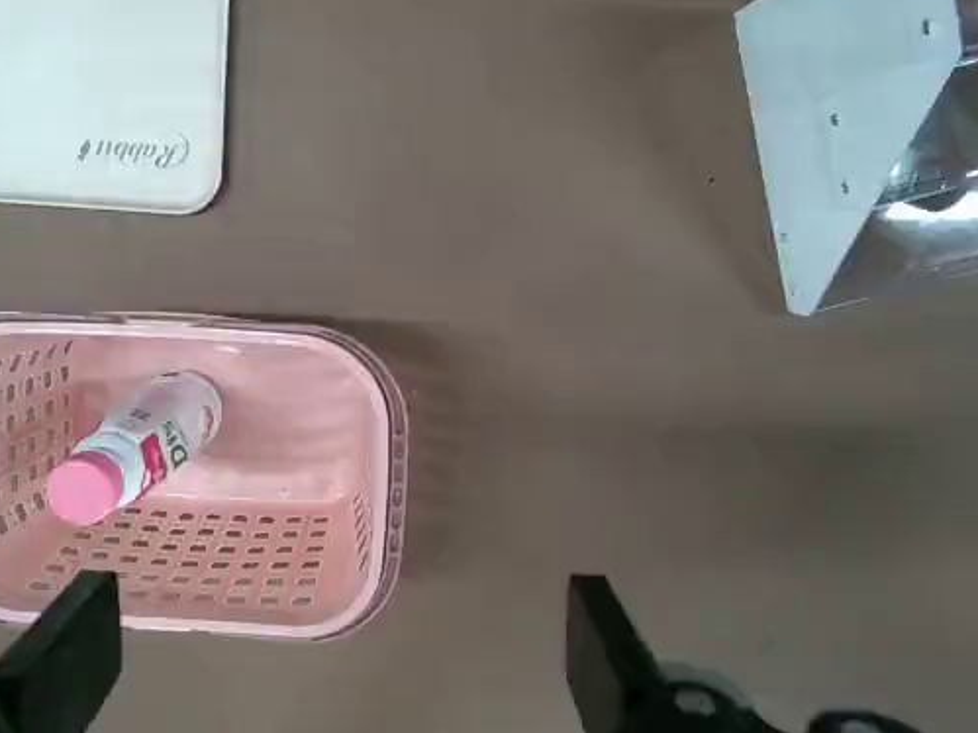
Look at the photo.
The left-right offset of the bottle seen at [132, 447] with respect to the end effector is 6 inches left.
The bottle seen at [132, 447] has a depth from the camera of 18 inches.
